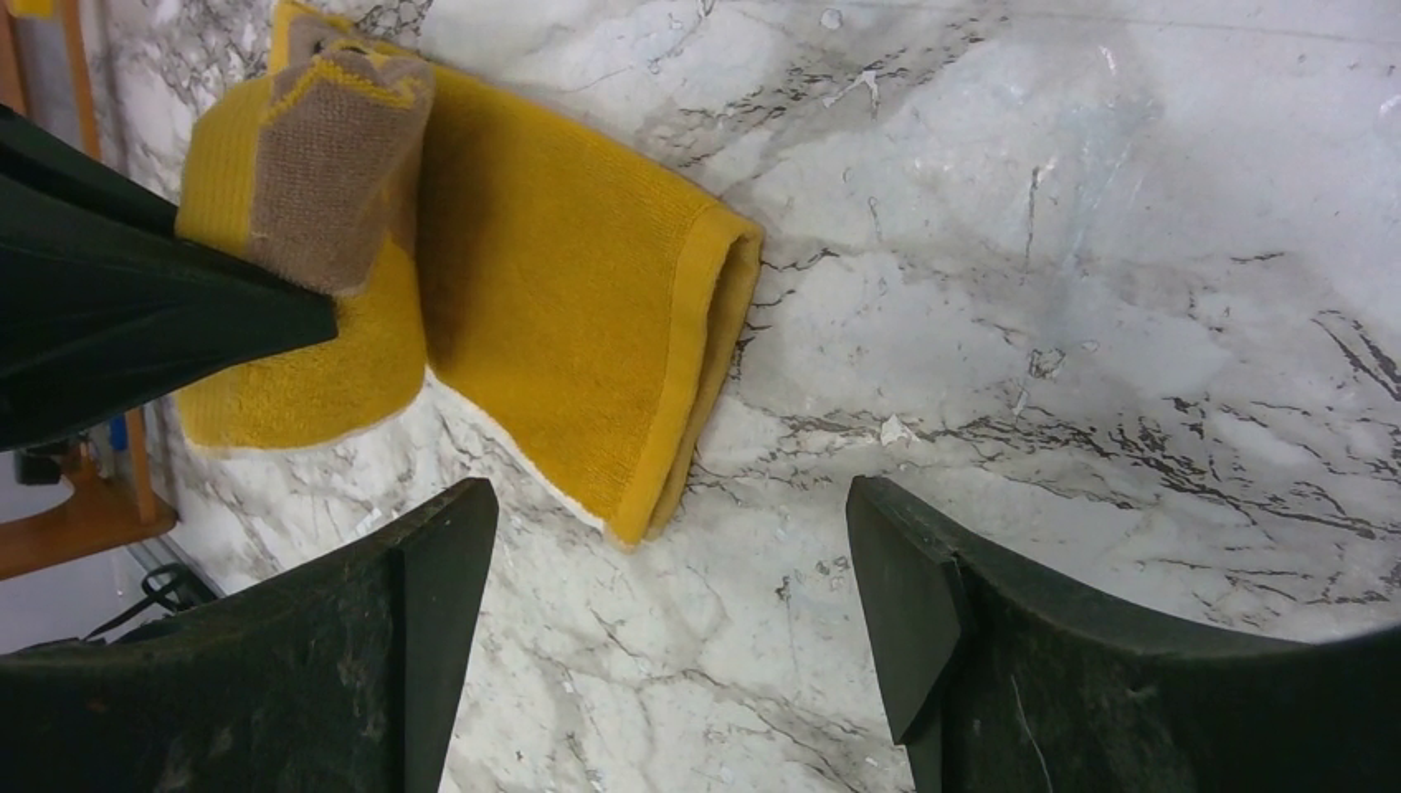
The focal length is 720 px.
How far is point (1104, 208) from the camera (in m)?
0.156
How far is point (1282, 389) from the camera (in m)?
0.143
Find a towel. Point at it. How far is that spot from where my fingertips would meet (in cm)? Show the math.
Where the fingertips would meet: pixel (672, 490), depth ≈ 14.9 cm
Towel: pixel (575, 265), depth ≈ 24.2 cm
Ahead = object depth - fingertip depth = 24.2 - 14.9 = 9.3 cm
Right of the fingertips ≈ -3.7 cm
Down from the fingertips ≈ -6.4 cm
Straight-line distance = √(ahead² + right² + down²) = √(9.3² + (-3.7)² + (-6.4)²) = 11.9 cm
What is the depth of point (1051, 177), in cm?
16.1
